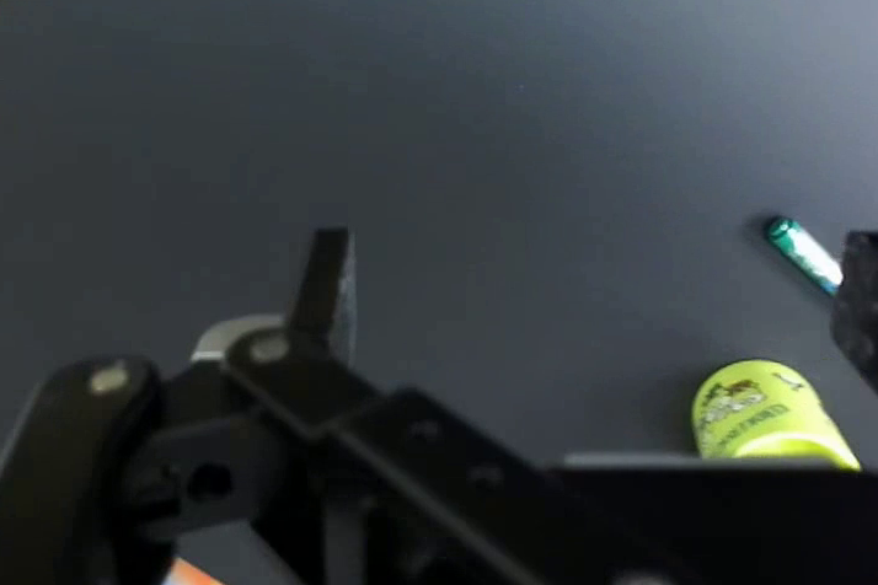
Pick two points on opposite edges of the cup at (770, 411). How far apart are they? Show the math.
True size ≈ 9.0 cm
Endpoints: (691, 406), (829, 416)
Size in the image = √((829 - 691)² + (416 - 406)²) = 138 px
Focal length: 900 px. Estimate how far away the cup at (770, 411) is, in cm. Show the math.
Depth = focal length · true size / size in the image = 900 · 9.0 / 138 = 58.7 cm
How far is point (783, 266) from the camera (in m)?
0.598
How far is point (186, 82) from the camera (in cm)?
62.6
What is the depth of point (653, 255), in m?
0.609
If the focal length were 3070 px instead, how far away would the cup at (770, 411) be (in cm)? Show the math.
Depth = focal length · true size / size in the image = 3070 · 9.0 / 138 = 200.2 cm
